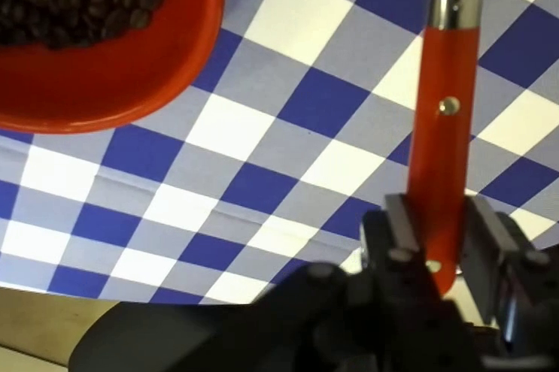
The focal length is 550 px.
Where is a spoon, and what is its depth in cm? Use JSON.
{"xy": [447, 94], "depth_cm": 14.6}
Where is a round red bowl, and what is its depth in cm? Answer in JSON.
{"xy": [29, 87], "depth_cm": 25.5}
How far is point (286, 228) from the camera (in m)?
0.416
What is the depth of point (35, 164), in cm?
35.0
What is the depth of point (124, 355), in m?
1.254
